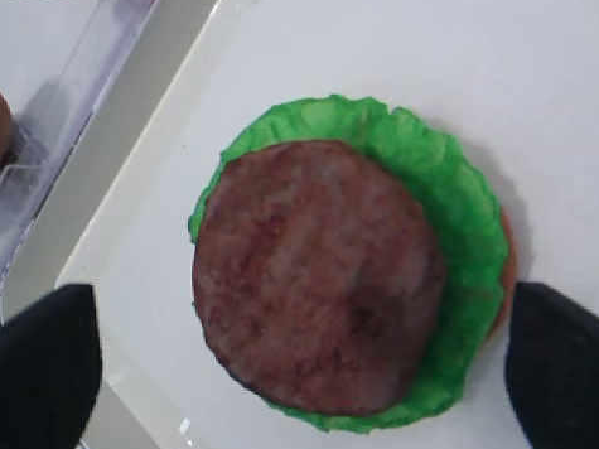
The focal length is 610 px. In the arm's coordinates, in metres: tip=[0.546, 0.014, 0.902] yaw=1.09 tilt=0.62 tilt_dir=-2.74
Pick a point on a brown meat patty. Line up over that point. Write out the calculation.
Brown meat patty: at (319, 273)
Going straight down, the gripper lands at: (411, 283)
Error right in the image: about -0.028 m
Error up in the image: about 0.002 m
Image right, in the arm's axes = (cos(yaw), sin(yaw)) = (cos(1.09), sin(1.09)) = (0.462, 0.887)
Image up, in the arm's axes = (-sin(yaw), cos(yaw)) = (-0.887, 0.462)
Move = error right * image right + error up * image up = -0.028 * (0.462, 0.887) + 0.002 * (-0.887, 0.462) = (-0.015, -0.024) m
Goal = tip + move = (0.546, 0.014) + (-0.015, -0.024) = (0.531, -0.010) m
Length of the move = sqrt((-0.015)^2 + (-0.024)^2) = 0.028 m
Lined up to begin with (within 0.02 m)? 0.028 >= 0.02, so no
